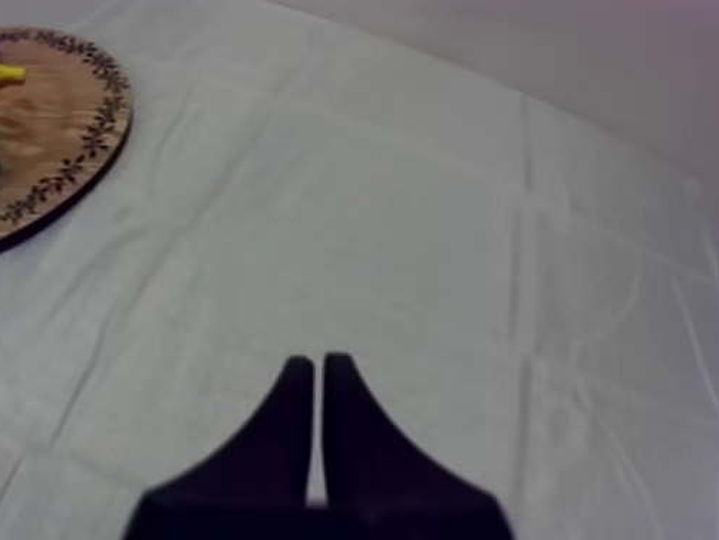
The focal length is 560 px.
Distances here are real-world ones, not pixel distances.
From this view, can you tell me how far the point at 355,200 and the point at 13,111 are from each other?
0.284 m

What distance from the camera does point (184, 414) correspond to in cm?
26.9

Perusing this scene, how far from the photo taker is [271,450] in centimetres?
7.2

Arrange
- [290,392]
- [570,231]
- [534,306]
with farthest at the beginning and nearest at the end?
1. [570,231]
2. [534,306]
3. [290,392]

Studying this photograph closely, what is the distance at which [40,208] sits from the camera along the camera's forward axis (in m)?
0.314

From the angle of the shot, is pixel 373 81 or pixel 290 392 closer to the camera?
pixel 290 392

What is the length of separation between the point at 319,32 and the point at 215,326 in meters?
0.388

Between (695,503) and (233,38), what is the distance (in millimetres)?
571

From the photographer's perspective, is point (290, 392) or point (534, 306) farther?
point (534, 306)

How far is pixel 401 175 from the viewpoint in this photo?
44.0cm

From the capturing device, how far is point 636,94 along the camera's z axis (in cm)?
58.0

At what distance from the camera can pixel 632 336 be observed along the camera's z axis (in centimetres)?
39.5

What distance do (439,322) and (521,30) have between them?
1.276ft

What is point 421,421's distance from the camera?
0.990 ft

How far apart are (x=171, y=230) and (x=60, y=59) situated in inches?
9.18

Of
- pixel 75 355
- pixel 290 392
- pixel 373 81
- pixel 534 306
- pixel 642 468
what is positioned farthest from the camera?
pixel 373 81

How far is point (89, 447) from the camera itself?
0.242m

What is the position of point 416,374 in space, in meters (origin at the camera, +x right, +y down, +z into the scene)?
(0.034, 0.061, 0.322)

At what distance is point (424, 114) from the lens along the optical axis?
0.509m

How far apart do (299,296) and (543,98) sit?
42.3cm

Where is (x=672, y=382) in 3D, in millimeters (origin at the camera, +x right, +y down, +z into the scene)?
(241, 86, 374)

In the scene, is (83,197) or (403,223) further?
(403,223)

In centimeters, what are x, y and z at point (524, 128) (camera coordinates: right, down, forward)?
(17.1, -14.6, 54.8)
